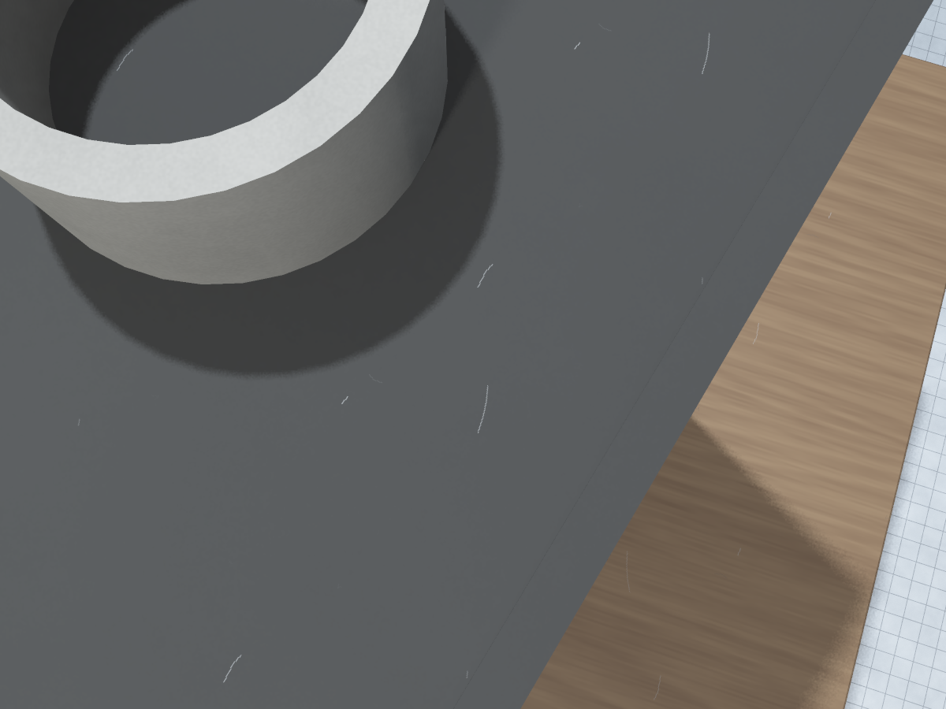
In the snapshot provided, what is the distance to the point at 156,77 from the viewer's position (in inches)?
8.35

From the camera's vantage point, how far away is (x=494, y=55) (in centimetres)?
21.3

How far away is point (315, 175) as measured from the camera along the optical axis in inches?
6.55

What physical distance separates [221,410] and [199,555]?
0.094 ft

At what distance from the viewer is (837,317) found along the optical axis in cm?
79.4

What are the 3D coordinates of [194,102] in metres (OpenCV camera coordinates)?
(-0.060, -0.054, 0.211)

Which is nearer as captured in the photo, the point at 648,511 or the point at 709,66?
the point at 709,66

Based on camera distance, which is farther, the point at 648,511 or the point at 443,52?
the point at 648,511

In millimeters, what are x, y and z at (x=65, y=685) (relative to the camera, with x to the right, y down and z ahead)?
(-77, 63, 187)

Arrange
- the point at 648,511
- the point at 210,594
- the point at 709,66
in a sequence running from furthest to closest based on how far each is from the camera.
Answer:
the point at 648,511 → the point at 709,66 → the point at 210,594

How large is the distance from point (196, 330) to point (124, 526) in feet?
0.14

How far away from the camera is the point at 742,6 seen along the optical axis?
0.21 metres

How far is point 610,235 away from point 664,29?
0.05m

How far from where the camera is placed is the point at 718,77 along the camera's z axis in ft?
0.70

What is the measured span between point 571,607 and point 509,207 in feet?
0.27

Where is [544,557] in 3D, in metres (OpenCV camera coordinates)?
(0.014, 0.039, 0.191)

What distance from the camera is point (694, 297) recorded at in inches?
7.96

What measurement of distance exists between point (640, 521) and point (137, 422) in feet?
2.00

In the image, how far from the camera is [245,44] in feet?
0.70

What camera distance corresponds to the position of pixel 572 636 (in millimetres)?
744

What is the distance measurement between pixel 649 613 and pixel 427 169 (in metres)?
0.61

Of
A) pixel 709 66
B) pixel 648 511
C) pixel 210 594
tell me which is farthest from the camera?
pixel 648 511

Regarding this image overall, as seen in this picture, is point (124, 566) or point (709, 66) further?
point (709, 66)
